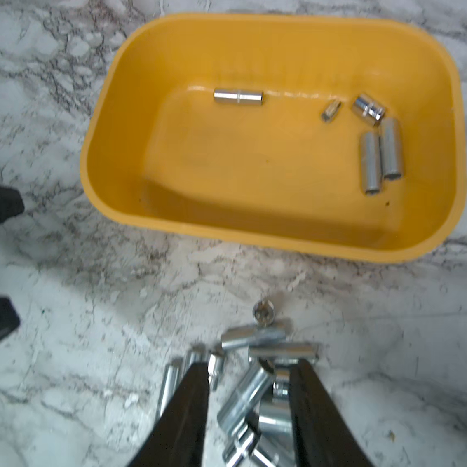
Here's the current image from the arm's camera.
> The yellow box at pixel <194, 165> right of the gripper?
no
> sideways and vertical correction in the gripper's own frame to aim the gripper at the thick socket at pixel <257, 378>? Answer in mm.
right 4 mm, down 82 mm
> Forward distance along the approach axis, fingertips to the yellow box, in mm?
187 mm
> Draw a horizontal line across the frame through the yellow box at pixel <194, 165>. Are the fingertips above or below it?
below
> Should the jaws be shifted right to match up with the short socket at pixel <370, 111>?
yes
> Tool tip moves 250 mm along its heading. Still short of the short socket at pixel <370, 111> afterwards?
no
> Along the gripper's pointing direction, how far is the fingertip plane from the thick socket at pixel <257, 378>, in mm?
60 mm
